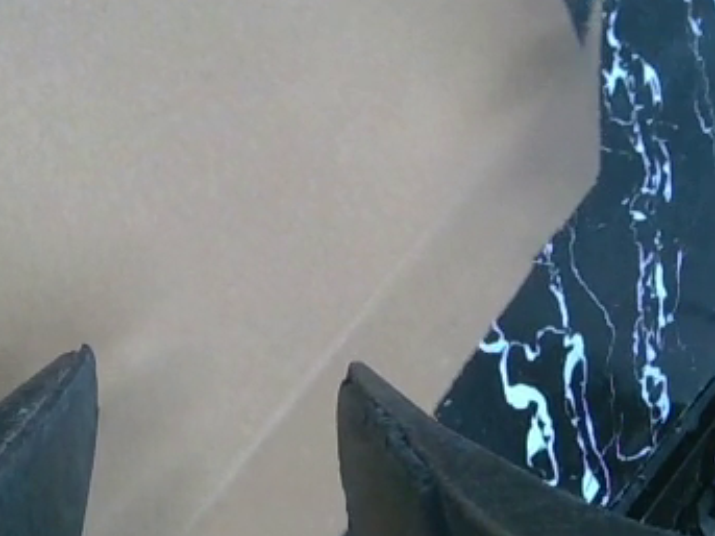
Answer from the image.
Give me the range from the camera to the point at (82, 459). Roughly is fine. 129 mm
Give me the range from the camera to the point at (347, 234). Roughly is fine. 221 mm
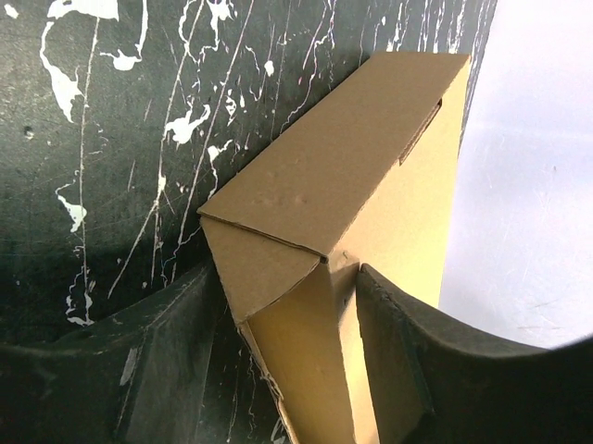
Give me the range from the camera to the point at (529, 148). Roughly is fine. 643 mm
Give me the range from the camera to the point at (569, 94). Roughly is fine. 607 mm
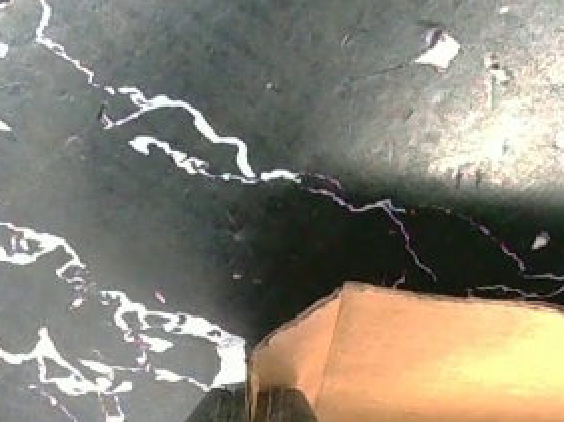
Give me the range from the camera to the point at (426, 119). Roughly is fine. 139 mm
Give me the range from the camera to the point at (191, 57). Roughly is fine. 133 mm
